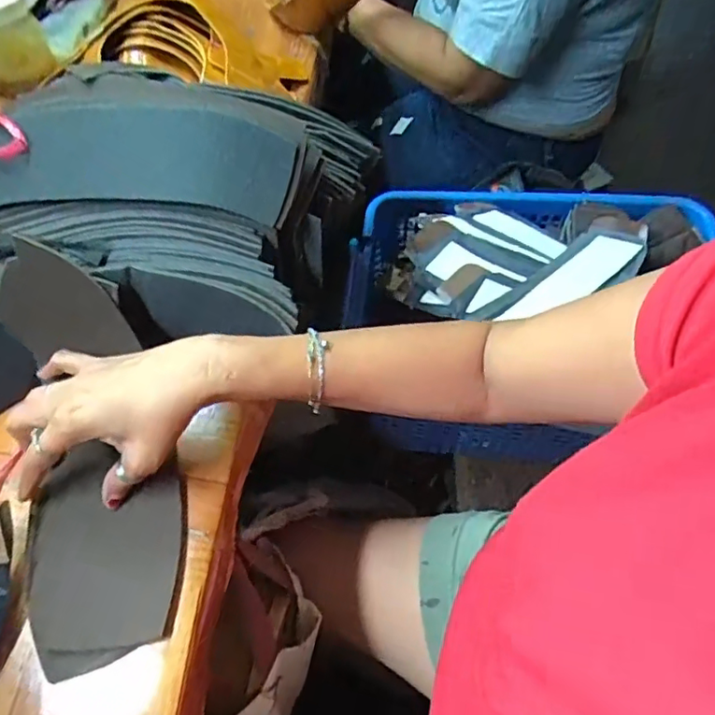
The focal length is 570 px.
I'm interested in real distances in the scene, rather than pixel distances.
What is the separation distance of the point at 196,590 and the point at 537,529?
8.90 inches

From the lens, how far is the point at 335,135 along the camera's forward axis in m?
0.543

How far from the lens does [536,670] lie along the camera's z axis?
259 mm

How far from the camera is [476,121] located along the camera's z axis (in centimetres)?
80.9

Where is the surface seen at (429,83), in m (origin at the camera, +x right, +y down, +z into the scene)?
(0.092, -0.354, 0.728)

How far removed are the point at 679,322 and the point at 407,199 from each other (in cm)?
49.4

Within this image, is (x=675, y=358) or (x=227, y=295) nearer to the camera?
(x=675, y=358)

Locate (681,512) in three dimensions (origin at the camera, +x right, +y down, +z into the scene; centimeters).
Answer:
(13.0, 6.2, 24.1)

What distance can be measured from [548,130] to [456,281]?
34.0 centimetres

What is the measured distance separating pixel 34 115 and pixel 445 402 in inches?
16.60

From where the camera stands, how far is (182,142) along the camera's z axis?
0.451 m

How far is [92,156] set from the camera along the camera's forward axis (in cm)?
46.3

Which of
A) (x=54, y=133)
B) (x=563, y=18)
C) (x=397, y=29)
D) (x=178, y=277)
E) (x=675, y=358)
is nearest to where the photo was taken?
(x=675, y=358)

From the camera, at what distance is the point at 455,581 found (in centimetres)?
56.6

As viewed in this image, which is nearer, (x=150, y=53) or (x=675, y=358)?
(x=675, y=358)

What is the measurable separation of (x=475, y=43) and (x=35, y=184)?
0.488 meters

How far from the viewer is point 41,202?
0.468 metres

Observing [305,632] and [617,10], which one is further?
[617,10]

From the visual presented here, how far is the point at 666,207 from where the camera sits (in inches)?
27.27

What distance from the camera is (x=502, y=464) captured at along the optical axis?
28.33 inches

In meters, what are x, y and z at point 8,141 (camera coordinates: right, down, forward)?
(-0.295, -0.183, 0.463)

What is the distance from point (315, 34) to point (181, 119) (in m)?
0.401

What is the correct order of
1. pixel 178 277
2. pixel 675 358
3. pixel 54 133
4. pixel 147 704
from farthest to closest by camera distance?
pixel 54 133 → pixel 178 277 → pixel 147 704 → pixel 675 358
